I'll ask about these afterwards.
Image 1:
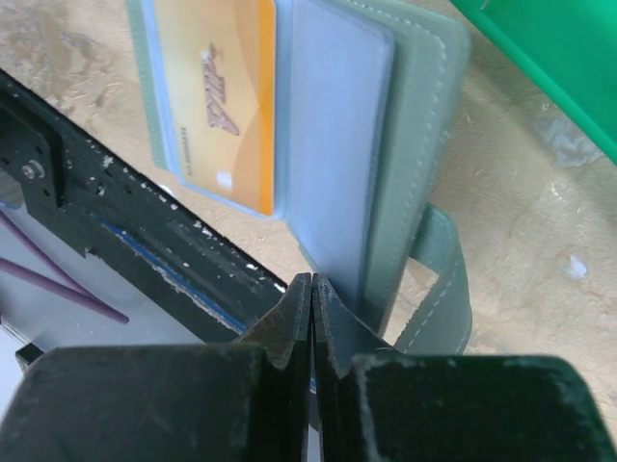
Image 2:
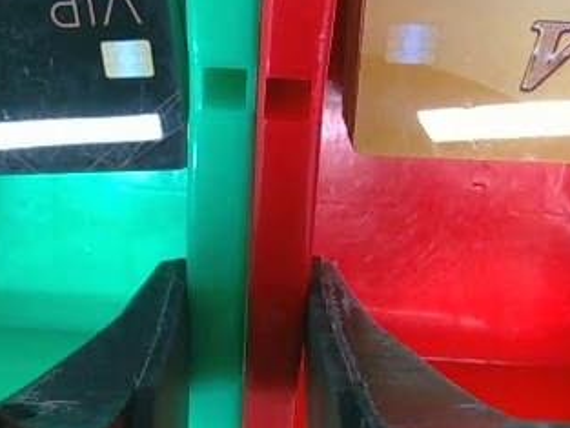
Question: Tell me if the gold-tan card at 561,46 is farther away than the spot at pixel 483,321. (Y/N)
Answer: N

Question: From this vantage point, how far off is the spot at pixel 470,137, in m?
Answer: The depth is 0.151 m.

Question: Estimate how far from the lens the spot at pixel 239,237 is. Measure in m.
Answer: Estimated at 0.117 m.

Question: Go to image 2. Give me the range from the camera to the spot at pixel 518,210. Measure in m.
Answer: The depth is 0.197 m.

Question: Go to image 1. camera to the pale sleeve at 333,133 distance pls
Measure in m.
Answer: 0.123 m or so.

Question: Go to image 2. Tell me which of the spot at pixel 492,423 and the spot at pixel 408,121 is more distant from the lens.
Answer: The spot at pixel 408,121 is more distant.

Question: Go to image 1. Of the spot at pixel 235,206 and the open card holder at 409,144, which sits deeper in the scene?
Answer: The spot at pixel 235,206 is deeper.

